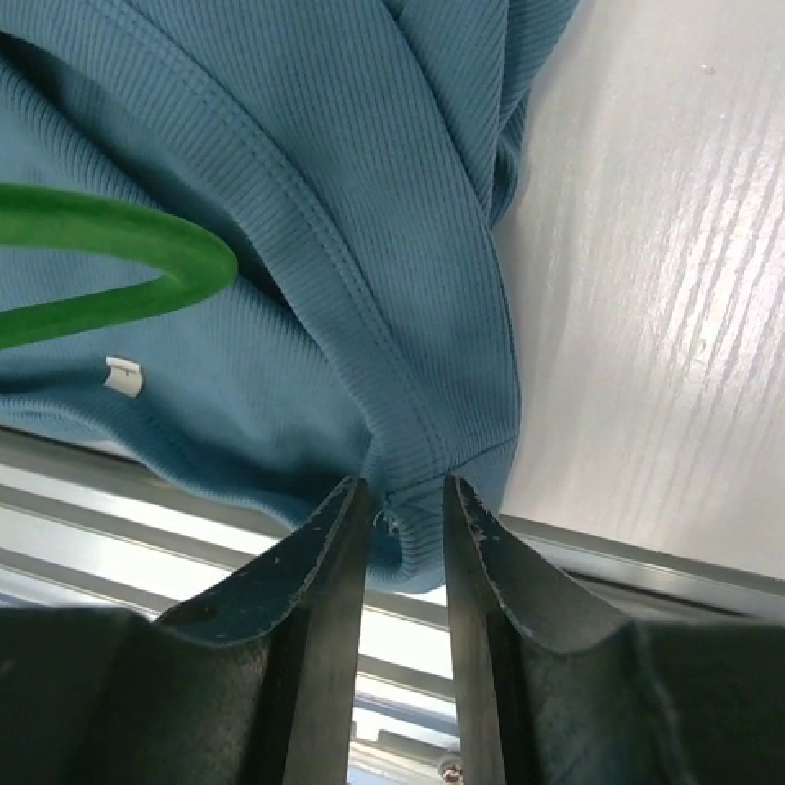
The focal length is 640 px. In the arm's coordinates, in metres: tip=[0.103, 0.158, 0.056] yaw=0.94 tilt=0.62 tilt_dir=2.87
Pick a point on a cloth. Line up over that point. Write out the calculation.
Cloth: pixel (339, 138)
Where the gripper would land: (416, 464)
Error right in the image ~ -0.016 m
Error up in the image ~ 0.076 m
Image right, in the arm's axes = (cos(yaw), sin(yaw)) = (cos(0.94), sin(0.94)) = (0.590, 0.808)
Image up, in the arm's axes = (-sin(yaw), cos(yaw)) = (-0.808, 0.590)
Move = error right * image right + error up * image up = -0.016 * (0.590, 0.808) + 0.076 * (-0.808, 0.590) = (-0.071, 0.032) m
Goal = tip + move = (0.103, 0.158) + (-0.071, 0.032) = (0.032, 0.190) m
Length of the move = sqrt((-0.071)**2 + 0.032**2) = 0.078 m
Lined up before moving (within 0.02 m)? 0.078 >= 0.02, so no
